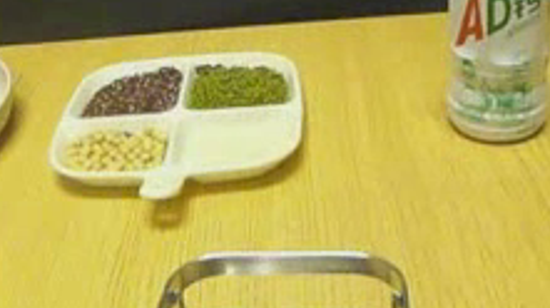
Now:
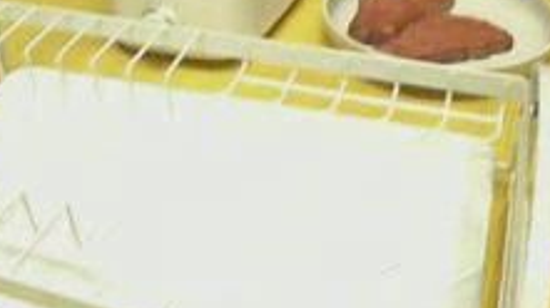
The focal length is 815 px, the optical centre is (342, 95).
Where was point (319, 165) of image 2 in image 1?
out of view
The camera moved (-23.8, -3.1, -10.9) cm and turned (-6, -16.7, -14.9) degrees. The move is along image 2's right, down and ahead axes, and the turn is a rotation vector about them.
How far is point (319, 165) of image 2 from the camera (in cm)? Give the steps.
Match in image 1: out of view, so can't triangulate
Depth by eye ≈ 51.9 cm
